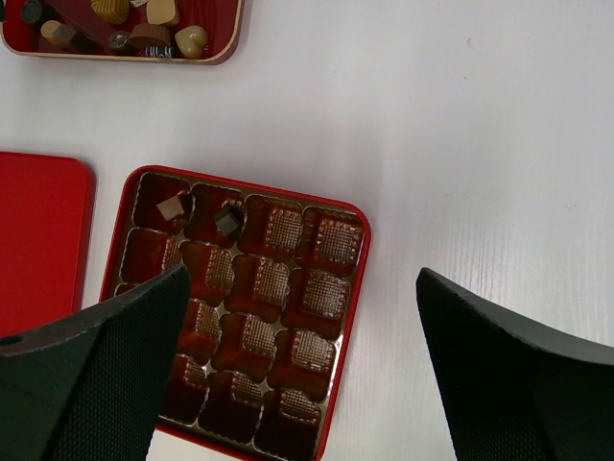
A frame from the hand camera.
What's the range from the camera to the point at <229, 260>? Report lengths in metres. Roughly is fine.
About 0.30m.
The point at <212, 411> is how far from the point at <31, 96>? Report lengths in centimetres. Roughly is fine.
About 34cm.
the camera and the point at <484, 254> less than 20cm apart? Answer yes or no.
No.
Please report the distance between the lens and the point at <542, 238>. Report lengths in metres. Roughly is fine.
About 0.27m.
